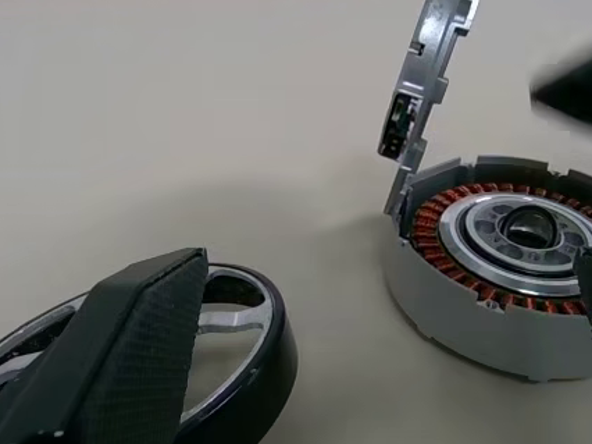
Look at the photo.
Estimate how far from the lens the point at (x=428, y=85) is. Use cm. 13.6 centimetres.
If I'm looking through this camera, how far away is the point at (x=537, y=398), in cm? 14.1 centimetres.
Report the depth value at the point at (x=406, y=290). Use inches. 6.4 inches.
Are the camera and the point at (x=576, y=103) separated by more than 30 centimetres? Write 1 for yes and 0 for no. 0
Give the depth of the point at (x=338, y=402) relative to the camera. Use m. 0.140 metres.
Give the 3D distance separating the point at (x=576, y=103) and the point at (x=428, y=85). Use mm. 45 millimetres.
